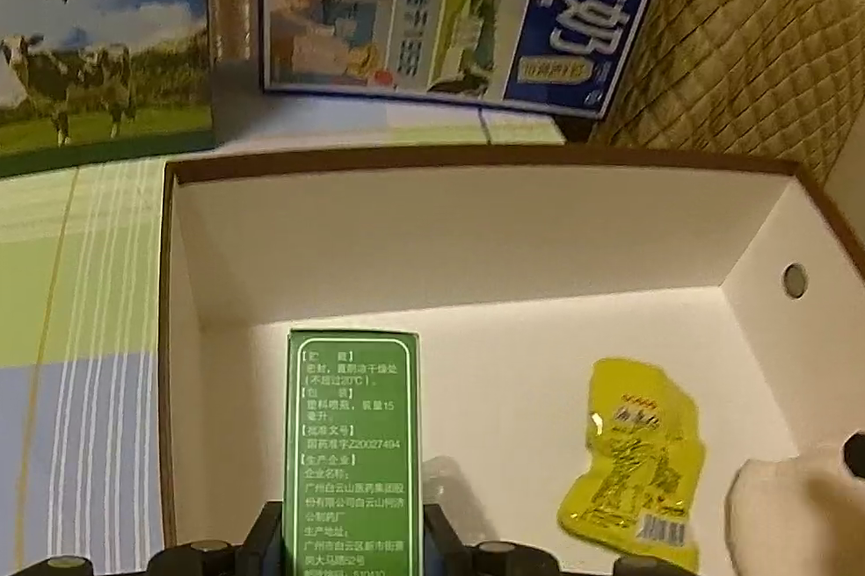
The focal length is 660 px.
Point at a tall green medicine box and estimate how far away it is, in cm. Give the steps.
Location: (354, 469)
Endpoints: (283, 512), (419, 512)
Size in pixels = 419 - 283 = 136 px
Physical size ~ 2.8 cm
Distance = focal length * physical size / size in pixels = 660 * 2.8 / 136 = 13.6 cm
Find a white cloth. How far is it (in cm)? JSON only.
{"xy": [796, 514], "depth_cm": 26.9}
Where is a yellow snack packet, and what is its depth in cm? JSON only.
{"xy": [633, 478], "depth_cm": 30.2}
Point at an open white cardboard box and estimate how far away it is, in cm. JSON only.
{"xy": [461, 224], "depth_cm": 30.9}
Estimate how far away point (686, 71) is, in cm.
50.5
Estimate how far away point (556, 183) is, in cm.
29.4
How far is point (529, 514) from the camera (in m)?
0.304
